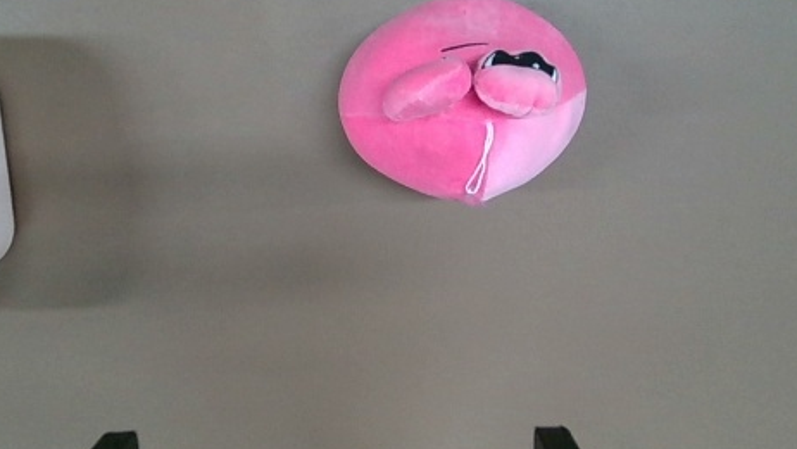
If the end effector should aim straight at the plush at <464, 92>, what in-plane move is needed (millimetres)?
Right by 68 millimetres / up by 96 millimetres.
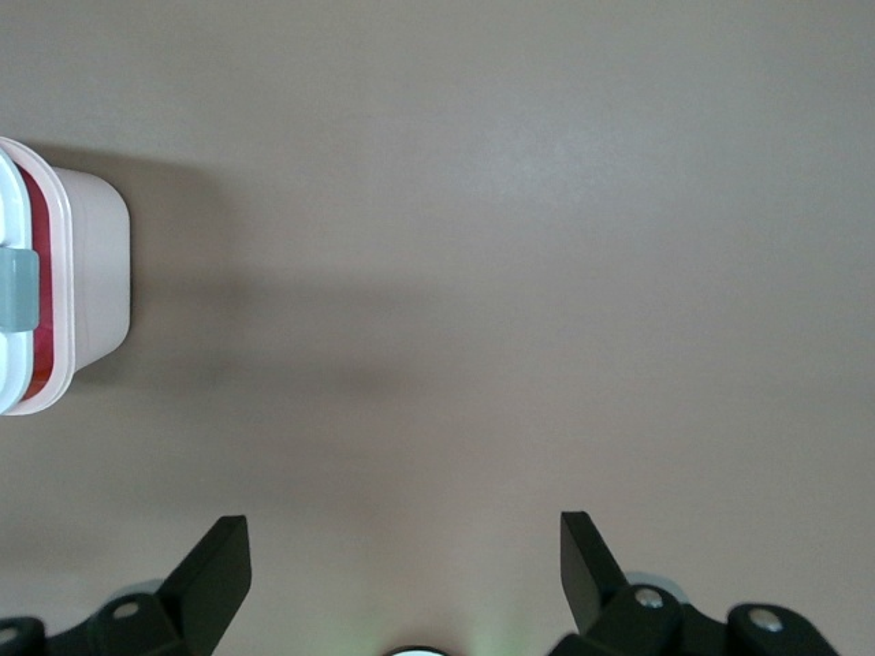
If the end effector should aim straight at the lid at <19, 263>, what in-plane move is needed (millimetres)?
Left by 320 millimetres / up by 83 millimetres.
